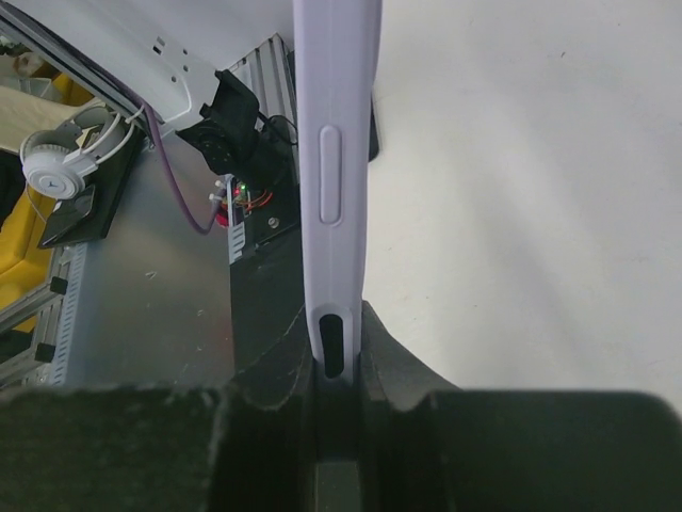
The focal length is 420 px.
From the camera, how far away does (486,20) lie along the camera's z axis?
48.2 cm

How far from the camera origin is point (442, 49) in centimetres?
49.9

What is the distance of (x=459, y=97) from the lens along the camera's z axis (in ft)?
1.503

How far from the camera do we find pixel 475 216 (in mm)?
392

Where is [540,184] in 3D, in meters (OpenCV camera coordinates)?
(0.179, -0.070, 0.372)

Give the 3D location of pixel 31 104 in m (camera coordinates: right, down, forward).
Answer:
(-1.547, -0.784, 2.050)

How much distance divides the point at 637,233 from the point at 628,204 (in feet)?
0.086

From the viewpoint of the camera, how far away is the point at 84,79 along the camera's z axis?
68.6cm

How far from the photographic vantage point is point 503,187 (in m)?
0.389

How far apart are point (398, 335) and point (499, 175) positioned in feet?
0.592

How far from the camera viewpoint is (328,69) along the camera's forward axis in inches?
2.53

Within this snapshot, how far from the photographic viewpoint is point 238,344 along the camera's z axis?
0.474 m

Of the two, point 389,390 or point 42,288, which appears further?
point 42,288

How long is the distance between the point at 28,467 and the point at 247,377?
2.10 inches

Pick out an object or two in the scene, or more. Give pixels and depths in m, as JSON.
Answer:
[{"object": "case", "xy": [333, 160], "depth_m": 0.071}]

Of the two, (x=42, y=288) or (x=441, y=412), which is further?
(x=42, y=288)

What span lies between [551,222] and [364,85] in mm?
337
